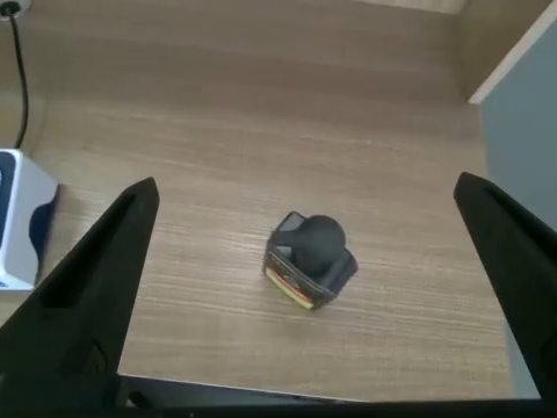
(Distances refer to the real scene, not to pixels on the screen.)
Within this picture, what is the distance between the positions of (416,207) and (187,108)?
0.272 m

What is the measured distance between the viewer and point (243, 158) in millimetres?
403

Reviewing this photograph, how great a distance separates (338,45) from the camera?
474 millimetres

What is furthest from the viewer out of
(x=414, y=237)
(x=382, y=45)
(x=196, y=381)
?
(x=382, y=45)

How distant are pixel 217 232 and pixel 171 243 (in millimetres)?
46

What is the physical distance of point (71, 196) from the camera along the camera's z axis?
37.4 cm

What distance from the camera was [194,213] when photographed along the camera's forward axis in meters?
0.378

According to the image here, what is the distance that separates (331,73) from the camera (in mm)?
456

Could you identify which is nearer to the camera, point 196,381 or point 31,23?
point 196,381

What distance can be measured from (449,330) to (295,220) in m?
0.207

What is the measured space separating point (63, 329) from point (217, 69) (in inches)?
16.52

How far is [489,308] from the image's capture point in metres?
0.380

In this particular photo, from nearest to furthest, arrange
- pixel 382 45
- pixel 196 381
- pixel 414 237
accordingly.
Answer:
pixel 196 381
pixel 414 237
pixel 382 45

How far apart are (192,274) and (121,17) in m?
0.336

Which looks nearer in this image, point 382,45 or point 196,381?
point 196,381

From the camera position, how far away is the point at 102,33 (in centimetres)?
45.0

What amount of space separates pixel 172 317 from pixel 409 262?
9.32 inches

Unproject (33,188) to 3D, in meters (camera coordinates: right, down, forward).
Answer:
(-0.217, -0.018, 0.330)

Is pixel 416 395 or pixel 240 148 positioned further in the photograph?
pixel 240 148

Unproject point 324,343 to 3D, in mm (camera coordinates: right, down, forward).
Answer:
(42, 123, 349)

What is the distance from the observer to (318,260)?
24.9 cm

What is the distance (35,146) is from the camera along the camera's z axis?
389 millimetres

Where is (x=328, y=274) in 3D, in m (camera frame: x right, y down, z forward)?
(0.036, 0.046, 0.268)
